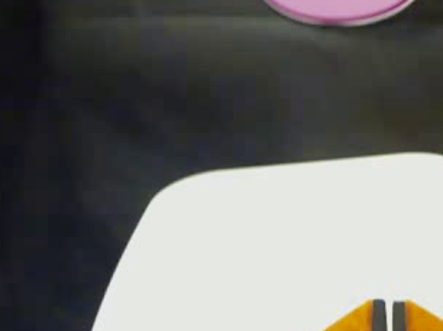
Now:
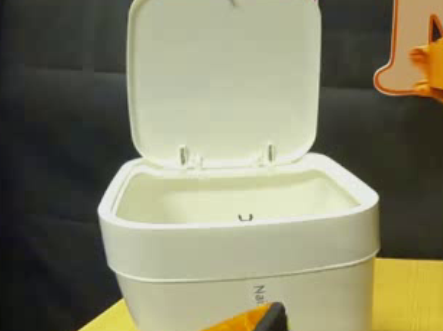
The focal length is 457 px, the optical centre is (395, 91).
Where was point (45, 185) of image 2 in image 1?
[109, 148]
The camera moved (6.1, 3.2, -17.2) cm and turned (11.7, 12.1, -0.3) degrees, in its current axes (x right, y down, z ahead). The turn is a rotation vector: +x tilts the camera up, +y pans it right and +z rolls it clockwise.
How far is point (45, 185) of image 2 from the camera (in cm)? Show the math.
In image 1: (109, 148)
Lens distortion: too large to triangulate
Depth ≈ 73.1 cm
